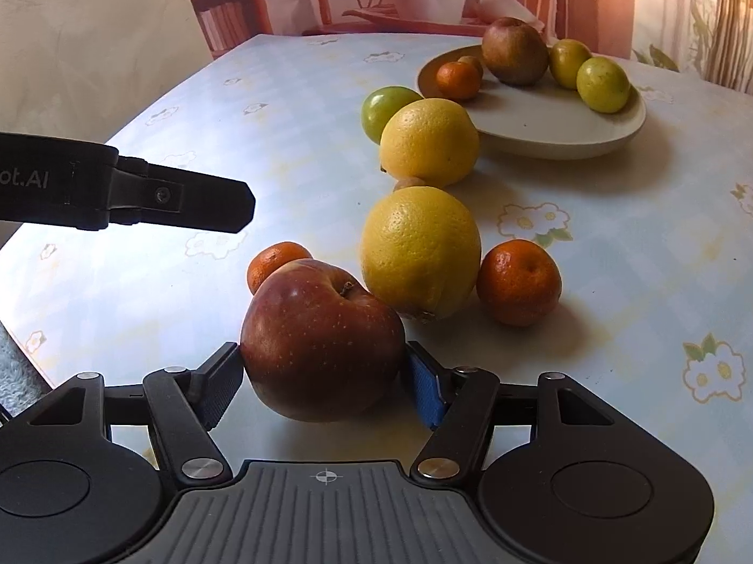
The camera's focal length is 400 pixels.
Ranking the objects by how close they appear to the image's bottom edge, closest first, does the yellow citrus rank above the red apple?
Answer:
No
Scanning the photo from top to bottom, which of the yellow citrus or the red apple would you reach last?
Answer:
The red apple
